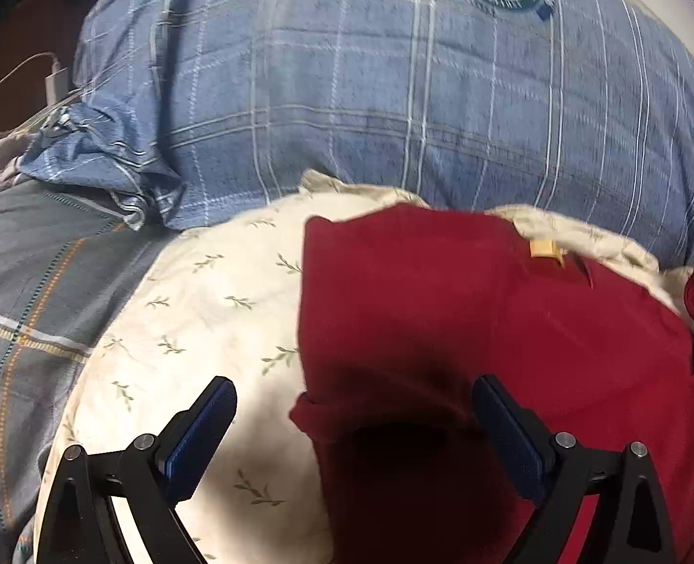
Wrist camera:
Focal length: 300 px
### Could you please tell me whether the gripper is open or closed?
It is open

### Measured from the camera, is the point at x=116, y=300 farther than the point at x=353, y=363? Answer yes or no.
yes

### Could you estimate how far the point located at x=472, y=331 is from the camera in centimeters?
roughly 17.9 centimeters

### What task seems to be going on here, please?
Probably folding or handling a garment

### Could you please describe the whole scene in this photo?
A piece of dark red fabric, which looks like a folded garment with a small yellowish tag, lies on cream cloth with a leafy sprig pattern. Behind it is a large bulging shape covered in blue plaid fabric, and darker grey plaid fabric is at the left. Two black gripper fingers with dark blue pads reach in from the bottom of the view.

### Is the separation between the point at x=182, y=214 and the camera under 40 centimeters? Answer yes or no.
yes

